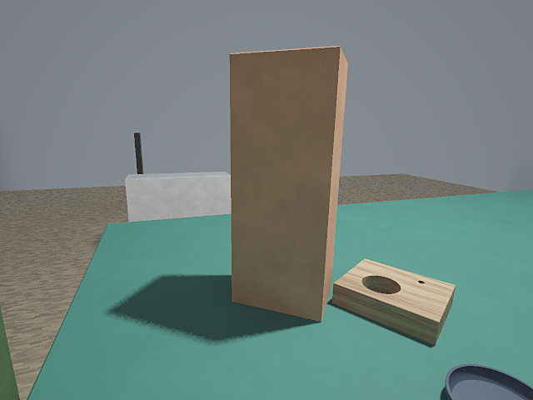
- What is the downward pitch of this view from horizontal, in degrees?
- 13°
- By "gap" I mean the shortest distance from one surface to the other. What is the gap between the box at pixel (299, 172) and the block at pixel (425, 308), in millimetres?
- 5 mm
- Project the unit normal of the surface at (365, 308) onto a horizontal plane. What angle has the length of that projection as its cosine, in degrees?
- 0°
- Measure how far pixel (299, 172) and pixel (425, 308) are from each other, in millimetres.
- 170 mm
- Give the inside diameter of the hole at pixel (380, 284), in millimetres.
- 39 mm
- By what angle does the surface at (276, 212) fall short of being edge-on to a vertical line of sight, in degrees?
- 0°
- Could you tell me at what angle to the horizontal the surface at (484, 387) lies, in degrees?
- 0°
